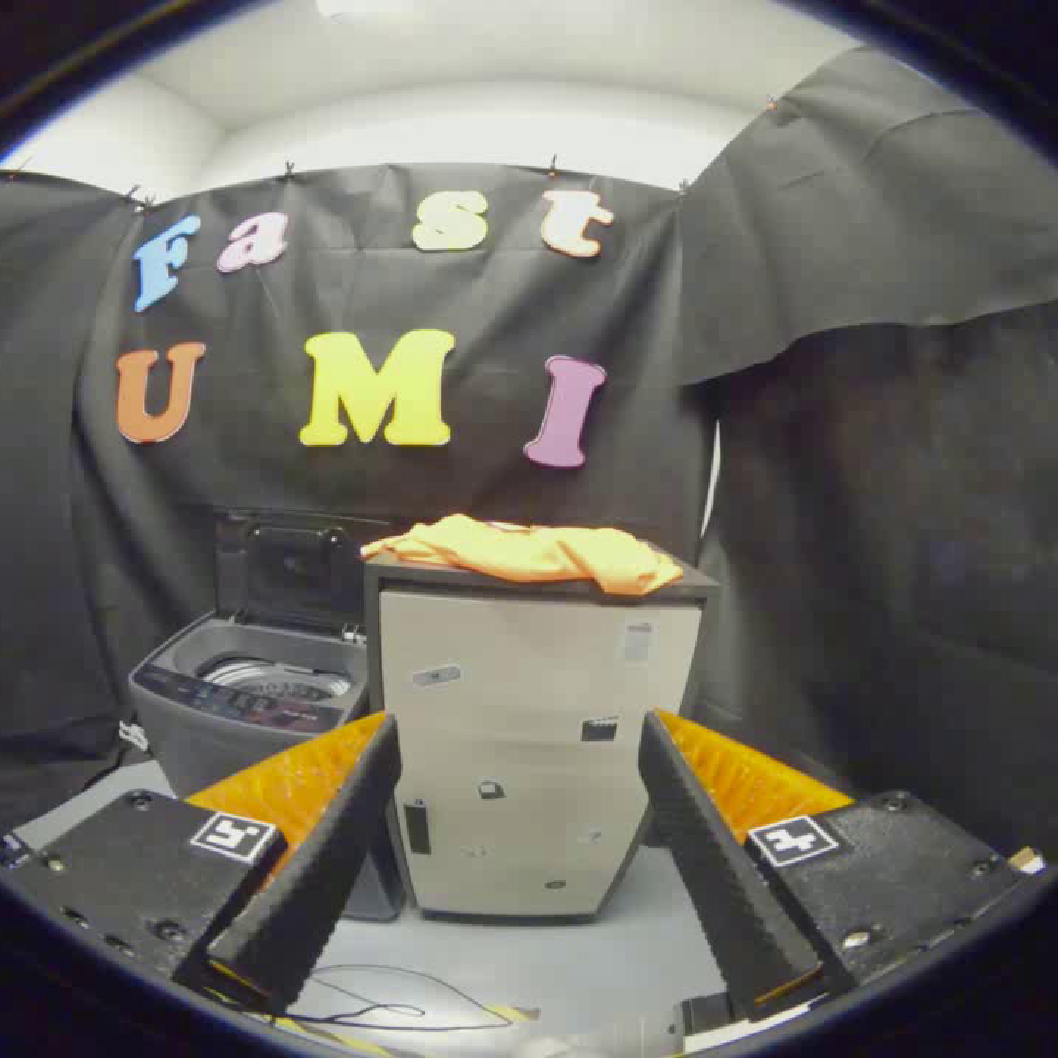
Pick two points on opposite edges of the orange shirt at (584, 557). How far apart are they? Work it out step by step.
True span ≈ 35.6 cm
Opposite edges: (401, 534), (684, 571)
Span in pixels = sqrt((684 - 401)^2 + (571 - 534)^2) = 285 px
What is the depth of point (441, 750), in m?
0.55
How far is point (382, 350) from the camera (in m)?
1.03
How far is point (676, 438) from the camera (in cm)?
105.6
